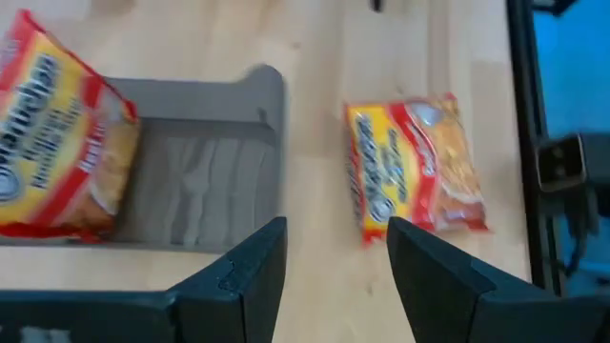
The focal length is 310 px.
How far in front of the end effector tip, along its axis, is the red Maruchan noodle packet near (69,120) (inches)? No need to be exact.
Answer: Roughly 5 inches.
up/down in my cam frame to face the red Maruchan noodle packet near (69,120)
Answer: Up.
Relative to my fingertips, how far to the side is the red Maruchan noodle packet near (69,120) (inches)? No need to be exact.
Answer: Left by 7 inches.
